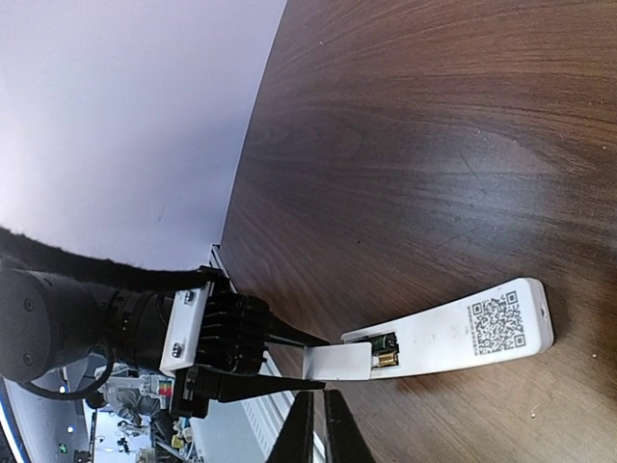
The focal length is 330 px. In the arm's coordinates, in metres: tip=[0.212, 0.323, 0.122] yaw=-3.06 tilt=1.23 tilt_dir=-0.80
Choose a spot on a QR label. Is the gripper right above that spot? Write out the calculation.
QR label: at (496, 320)
Going straight down, the gripper lands at: (502, 370)
Offset right in the image ≈ 0.012 m
Offset up in the image ≈ 0.026 m
Image right, in the arm's axes = (cos(yaw), sin(yaw)) = (cos(-3.06), sin(-3.06)) = (-0.997, -0.082)
Image up, in the arm's axes = (-sin(yaw), cos(yaw)) = (0.082, -0.997)
Move = offset right × image right + offset up × image up = 0.012 × (-0.997, -0.082) + 0.026 × (0.082, -0.997) = (-0.010, -0.027) m
Target = tip + move = (0.212, 0.323) + (-0.010, -0.027) = (0.202, 0.296) m
Length of the move = √((-0.010)² + (-0.027)²) = 0.029 m
Lined up (within 0.02 m)? 0.029 ≥ 0.02, so no
